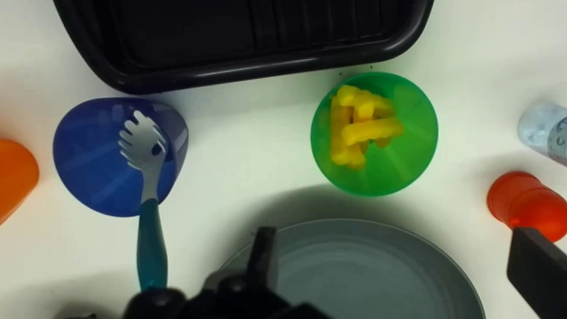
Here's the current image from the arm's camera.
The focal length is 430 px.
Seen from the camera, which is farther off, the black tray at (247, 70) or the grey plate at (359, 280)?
the grey plate

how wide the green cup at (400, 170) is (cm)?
8.3 centimeters

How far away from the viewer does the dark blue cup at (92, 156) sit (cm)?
30.6 centimeters

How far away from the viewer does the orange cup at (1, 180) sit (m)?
0.305 meters

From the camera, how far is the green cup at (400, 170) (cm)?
29.0 centimeters

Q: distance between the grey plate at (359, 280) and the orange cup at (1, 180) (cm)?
28.8 centimeters

